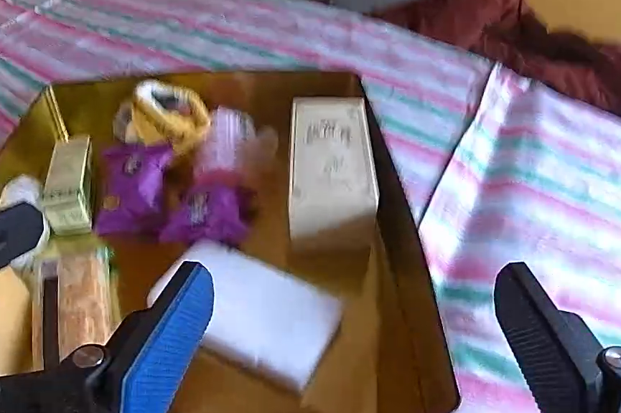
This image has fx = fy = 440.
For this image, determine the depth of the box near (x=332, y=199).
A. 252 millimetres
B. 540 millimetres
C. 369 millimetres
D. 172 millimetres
A. 252 millimetres

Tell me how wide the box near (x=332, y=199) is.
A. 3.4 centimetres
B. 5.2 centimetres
B. 5.2 centimetres

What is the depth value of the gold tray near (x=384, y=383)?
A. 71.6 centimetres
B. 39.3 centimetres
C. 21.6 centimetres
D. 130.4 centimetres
C. 21.6 centimetres

